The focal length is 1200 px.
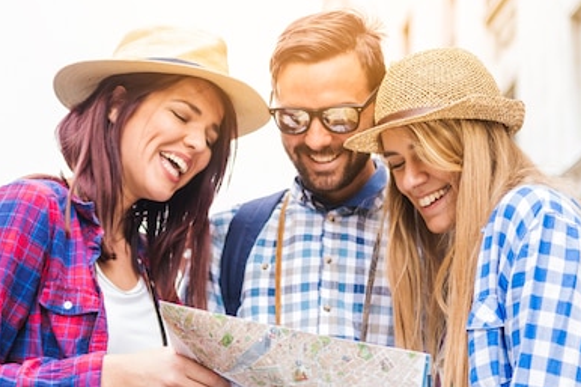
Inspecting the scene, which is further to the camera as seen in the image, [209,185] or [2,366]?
[209,185]

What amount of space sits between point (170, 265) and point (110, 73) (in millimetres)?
517

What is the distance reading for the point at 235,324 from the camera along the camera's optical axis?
7.38ft

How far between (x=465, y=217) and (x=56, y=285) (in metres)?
0.90

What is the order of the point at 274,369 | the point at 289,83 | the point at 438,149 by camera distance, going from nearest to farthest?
1. the point at 274,369
2. the point at 438,149
3. the point at 289,83

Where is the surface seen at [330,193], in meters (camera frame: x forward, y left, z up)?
(3.56, -0.12, 0.00)

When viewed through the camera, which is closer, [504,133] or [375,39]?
[504,133]

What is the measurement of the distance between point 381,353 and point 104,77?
125 centimetres

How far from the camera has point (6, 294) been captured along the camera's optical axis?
2472mm

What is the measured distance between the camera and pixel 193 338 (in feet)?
7.63

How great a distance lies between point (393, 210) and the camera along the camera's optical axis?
318cm

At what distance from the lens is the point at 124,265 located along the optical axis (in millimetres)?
2946

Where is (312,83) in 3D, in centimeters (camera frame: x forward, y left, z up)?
(353, -6, 32)

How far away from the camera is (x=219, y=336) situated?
2.28 m

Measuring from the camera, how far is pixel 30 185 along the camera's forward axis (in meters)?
2.65

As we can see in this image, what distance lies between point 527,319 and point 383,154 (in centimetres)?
83

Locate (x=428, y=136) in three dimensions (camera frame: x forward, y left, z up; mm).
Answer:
(2795, -322, 134)

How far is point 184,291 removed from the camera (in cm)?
332

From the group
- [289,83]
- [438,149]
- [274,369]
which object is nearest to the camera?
[274,369]

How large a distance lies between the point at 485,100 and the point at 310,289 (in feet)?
3.07

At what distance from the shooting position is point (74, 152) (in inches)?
114

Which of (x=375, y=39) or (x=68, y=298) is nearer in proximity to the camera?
(x=68, y=298)

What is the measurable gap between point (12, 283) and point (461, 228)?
96cm
